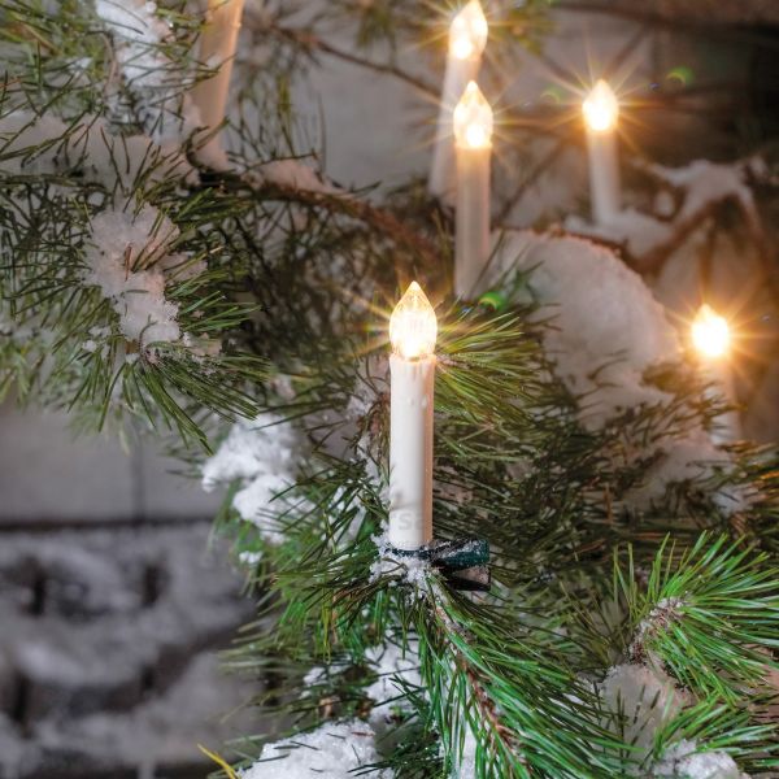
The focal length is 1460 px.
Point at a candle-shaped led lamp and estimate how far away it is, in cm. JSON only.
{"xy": [410, 420], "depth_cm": 56.7}
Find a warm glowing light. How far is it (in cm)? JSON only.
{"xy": [413, 325], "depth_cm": 56.1}
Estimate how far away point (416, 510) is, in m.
0.575
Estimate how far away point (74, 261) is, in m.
0.593
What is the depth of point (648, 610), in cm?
58.9
